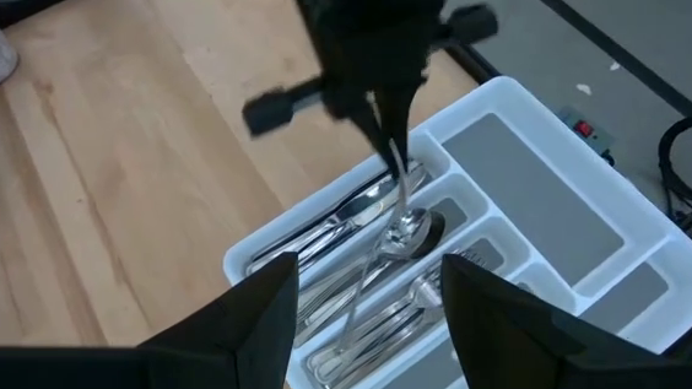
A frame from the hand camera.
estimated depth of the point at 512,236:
40.2cm.
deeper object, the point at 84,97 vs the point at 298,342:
The point at 84,97.
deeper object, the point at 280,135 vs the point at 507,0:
The point at 507,0.
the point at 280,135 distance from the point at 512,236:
29.3cm.
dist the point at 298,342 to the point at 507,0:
182.6cm.
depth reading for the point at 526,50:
162.3cm.
